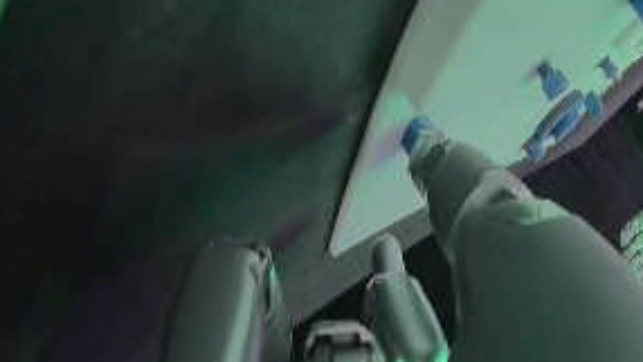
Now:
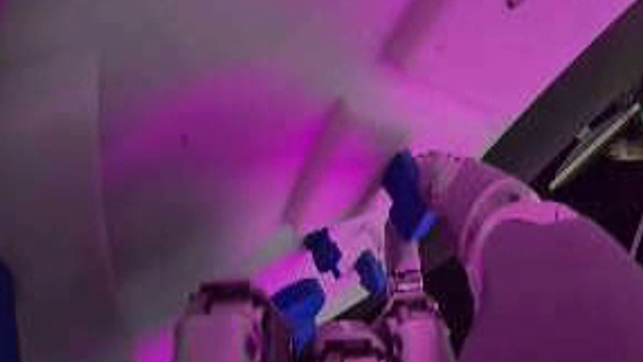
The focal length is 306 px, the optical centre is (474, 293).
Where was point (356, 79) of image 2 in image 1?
out of view
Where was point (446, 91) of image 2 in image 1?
out of view
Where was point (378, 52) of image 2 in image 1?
out of view
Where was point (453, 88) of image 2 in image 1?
out of view
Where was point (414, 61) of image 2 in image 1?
out of view
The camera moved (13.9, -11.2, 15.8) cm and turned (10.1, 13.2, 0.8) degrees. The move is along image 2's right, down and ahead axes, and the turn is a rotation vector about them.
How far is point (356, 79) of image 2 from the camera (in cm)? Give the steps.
Match in image 1: out of view, so can't triangulate
Depth ≈ 7.9 cm
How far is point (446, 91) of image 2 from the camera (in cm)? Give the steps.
Match in image 1: out of view, so can't triangulate
Depth ≈ 11.4 cm
